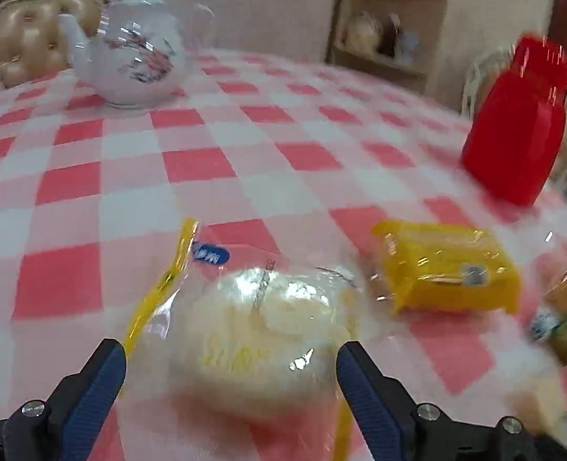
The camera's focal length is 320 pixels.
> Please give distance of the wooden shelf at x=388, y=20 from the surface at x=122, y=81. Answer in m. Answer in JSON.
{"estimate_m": 0.94}
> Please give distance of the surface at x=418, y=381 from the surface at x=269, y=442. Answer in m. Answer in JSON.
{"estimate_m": 0.09}
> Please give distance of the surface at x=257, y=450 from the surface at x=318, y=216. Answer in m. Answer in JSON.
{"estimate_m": 0.17}
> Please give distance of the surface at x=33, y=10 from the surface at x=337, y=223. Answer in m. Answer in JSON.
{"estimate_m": 1.08}
